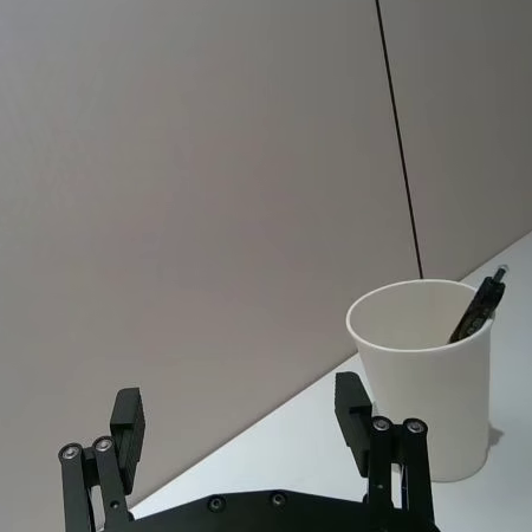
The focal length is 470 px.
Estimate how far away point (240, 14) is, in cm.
36.6
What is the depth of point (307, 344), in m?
0.437
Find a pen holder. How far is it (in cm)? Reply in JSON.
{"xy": [422, 377], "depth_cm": 26.9}
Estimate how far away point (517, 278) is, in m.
0.517
